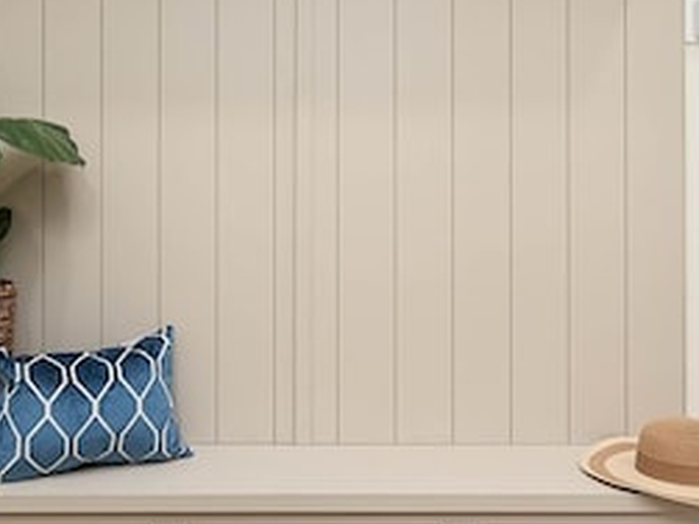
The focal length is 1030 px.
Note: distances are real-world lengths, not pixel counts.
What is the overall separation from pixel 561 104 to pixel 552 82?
6 cm

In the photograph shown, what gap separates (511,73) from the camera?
2.48 metres

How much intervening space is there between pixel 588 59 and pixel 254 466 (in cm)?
123

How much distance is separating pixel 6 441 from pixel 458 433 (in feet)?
3.43

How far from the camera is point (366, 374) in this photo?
2.52m

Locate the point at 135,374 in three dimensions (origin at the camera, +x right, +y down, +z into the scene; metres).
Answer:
(-0.48, 0.25, 2.32)

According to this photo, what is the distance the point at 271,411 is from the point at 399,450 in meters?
0.32

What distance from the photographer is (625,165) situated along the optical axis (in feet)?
8.23

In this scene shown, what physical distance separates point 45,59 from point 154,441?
94 cm

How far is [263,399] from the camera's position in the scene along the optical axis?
252 cm

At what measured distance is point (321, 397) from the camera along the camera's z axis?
8.27 ft

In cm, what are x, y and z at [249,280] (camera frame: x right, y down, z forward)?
(-24, 4, 250)

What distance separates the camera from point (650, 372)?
100 inches

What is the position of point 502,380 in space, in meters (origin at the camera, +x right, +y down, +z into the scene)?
(0.37, 0.28, 2.53)

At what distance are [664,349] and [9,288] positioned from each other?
5.07 feet

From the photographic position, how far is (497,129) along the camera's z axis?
2494 millimetres

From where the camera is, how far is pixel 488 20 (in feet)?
8.11

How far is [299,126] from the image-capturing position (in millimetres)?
2474
